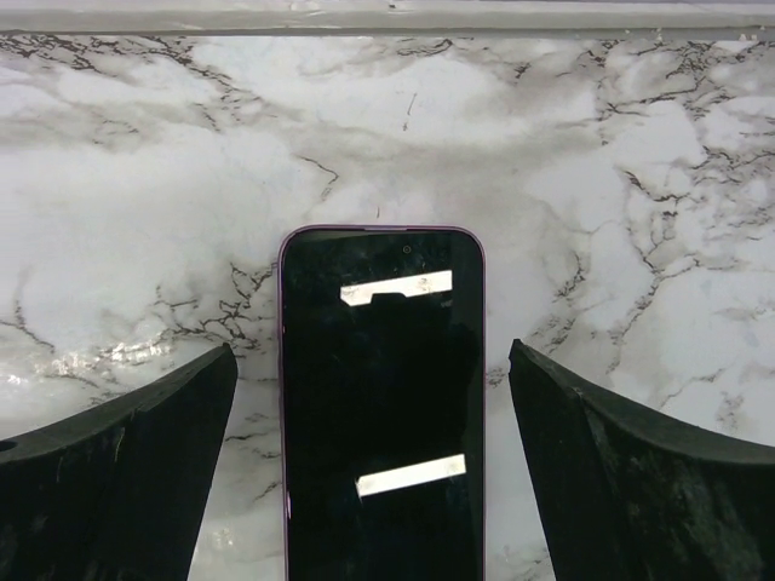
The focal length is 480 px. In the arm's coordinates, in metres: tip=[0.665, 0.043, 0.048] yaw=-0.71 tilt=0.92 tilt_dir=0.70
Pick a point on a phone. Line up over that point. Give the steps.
Phone: pixel (383, 303)
Spot straight below the gripper: (365, 352)
Gap right in the image ~ 0.007 m
Gap up in the image ~ 0.016 m
Image right, in the arm's axes = (cos(yaw), sin(yaw)) = (cos(-0.71), sin(-0.71)) = (0.758, -0.652)
Image up, in the arm's axes = (-sin(yaw), cos(yaw)) = (0.652, 0.758)
Move = gap right * image right + gap up * image up = 0.007 * (0.758, -0.652) + 0.016 * (0.652, 0.758) = (0.016, 0.008) m
Goal = tip + move = (0.665, 0.043) + (0.016, 0.008) = (0.681, 0.051) m
Distance to move = sqrt(0.016**2 + 0.008**2) = 0.018 m
Lined up before the move (within 0.02 m)? 0.018 < 0.02, so yes
